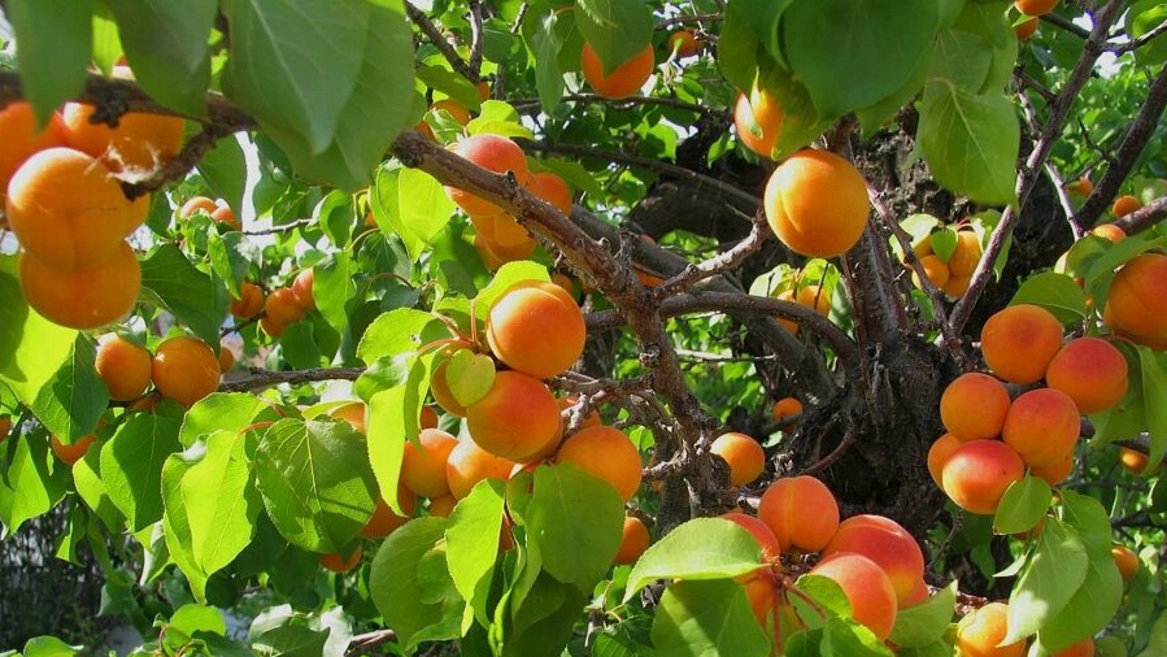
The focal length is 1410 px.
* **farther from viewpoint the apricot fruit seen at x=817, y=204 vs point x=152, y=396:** point x=152, y=396
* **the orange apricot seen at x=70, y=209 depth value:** 47.8cm
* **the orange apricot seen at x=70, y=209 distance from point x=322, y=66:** 10.6cm
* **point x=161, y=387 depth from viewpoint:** 84.1cm
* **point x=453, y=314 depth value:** 66.5cm
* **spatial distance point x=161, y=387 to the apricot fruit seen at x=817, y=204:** 41.8cm
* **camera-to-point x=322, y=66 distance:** 44.0cm
